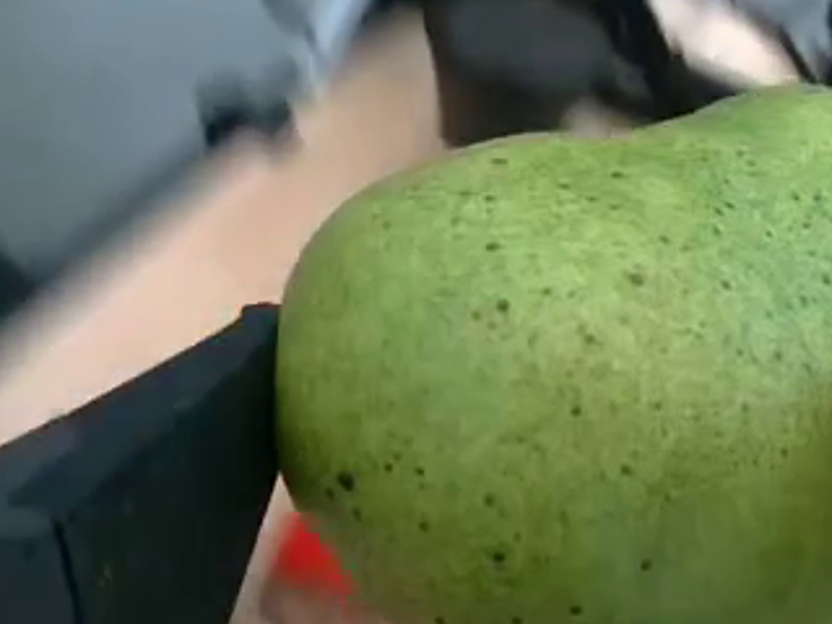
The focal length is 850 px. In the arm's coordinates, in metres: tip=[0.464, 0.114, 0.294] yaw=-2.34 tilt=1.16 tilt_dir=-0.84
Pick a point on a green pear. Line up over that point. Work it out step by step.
Green pear: pixel (599, 375)
Where the gripper would land: (583, 339)
Error right in the image ≈ -0.004 m
Error up in the image ≈ -0.018 m
Image right, in the arm's axes = (cos(yaw), sin(yaw)) = (cos(-2.34), sin(-2.34)) = (-0.696, -0.718)
Image up, in the arm's axes = (-sin(yaw), cos(yaw)) = (0.718, -0.696)
Move = error right × image right + error up × image up = -0.004 × (-0.696, -0.718) + (-0.018) × (0.718, -0.696) = (-0.010, 0.015) m
Target = tip + move = (0.464, 0.114) + (-0.010, 0.015) = (0.454, 0.129) m
Distance to move = √((-0.010)² + 0.015²) = 0.018 m
Lined up before moving (within 0.02 m)? 0.018 < 0.02, so yes
